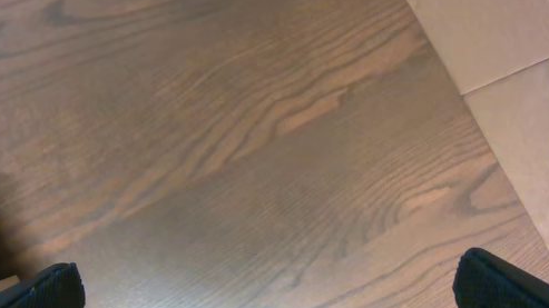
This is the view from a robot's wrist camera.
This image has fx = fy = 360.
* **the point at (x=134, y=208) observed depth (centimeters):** 43
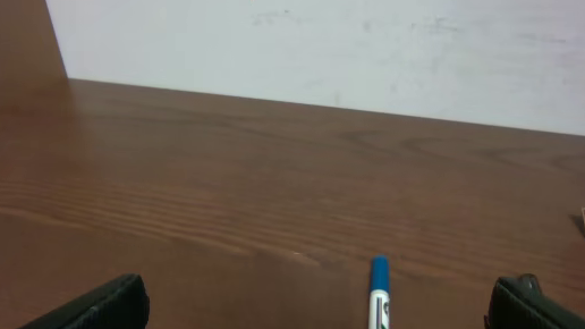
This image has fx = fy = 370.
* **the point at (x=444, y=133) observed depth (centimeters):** 55
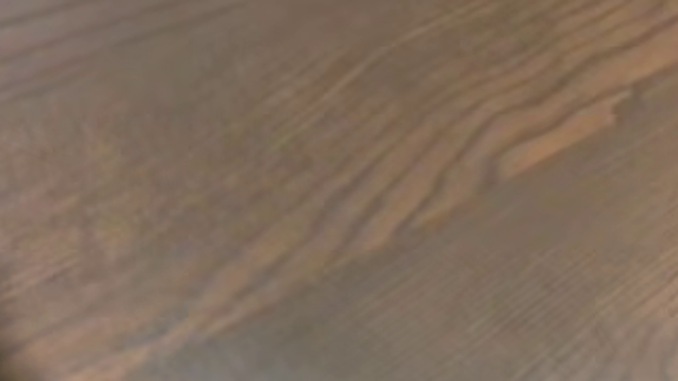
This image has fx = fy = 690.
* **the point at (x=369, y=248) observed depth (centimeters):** 46
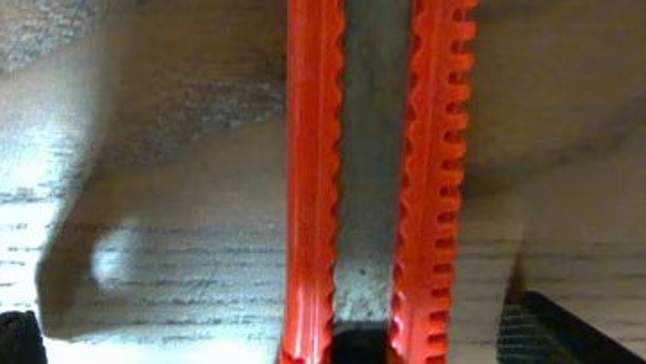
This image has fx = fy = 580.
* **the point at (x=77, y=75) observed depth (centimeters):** 8
